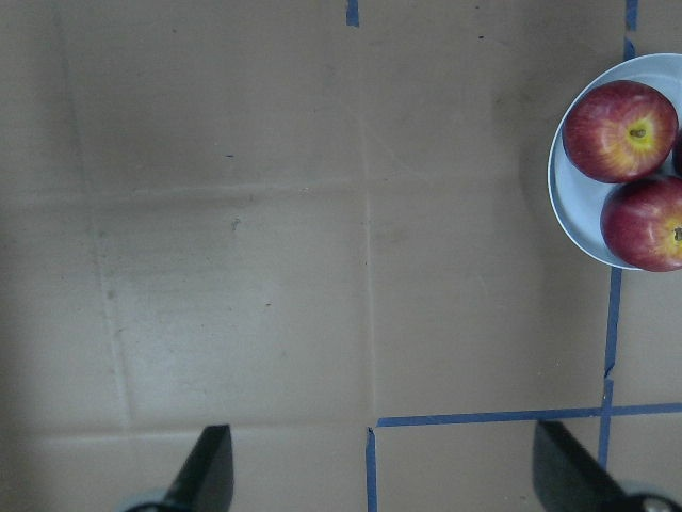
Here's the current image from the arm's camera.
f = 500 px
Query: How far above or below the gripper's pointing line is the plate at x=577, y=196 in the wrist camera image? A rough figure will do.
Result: 8 centimeters up
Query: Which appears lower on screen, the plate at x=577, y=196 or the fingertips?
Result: the fingertips
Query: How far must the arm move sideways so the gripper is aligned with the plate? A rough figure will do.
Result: 19 centimeters to the right
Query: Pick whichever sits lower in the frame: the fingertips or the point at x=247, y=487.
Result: the point at x=247, y=487
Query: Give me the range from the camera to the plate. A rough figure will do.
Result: roughly 43 centimeters
